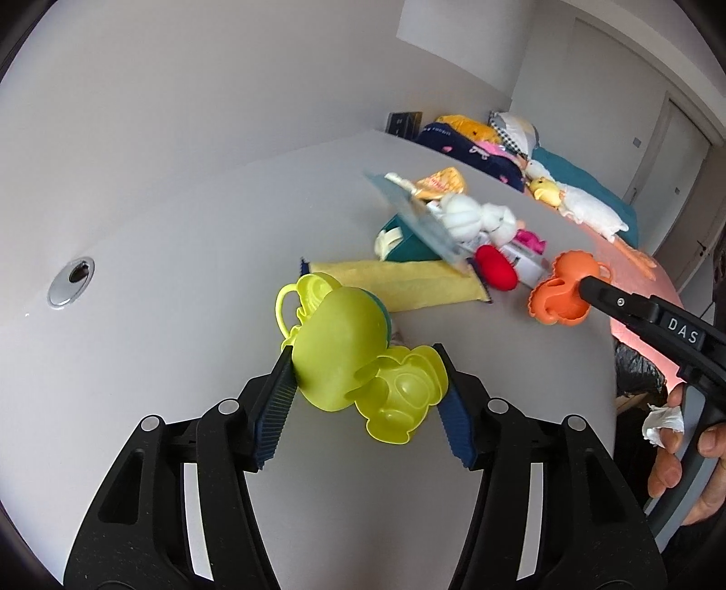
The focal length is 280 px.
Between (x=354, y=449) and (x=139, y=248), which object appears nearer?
(x=354, y=449)

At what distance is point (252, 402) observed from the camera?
78 millimetres

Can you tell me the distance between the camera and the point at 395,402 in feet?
0.30

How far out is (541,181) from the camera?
1.23m

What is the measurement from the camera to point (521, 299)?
229 millimetres

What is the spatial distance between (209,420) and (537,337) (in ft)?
0.76

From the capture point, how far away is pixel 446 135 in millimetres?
571

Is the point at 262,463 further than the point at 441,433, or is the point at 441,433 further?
the point at 441,433

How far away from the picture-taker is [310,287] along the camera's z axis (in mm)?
130

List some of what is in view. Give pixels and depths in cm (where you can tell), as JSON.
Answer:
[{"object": "crumpled white tissue", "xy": [662, 424]}, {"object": "lime-green plastic toy", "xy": [359, 359], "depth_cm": 9.3}]

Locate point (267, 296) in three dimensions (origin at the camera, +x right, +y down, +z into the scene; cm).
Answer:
(-6.6, 0.4, 18.2)

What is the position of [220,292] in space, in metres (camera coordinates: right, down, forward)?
(-0.100, 0.001, 0.176)

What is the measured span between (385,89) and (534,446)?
1.968ft

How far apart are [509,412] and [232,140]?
360 millimetres

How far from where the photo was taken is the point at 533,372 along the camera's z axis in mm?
176

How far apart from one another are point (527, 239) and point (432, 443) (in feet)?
0.73

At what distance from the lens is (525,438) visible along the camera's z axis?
5.9cm

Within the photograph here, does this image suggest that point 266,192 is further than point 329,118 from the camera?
No
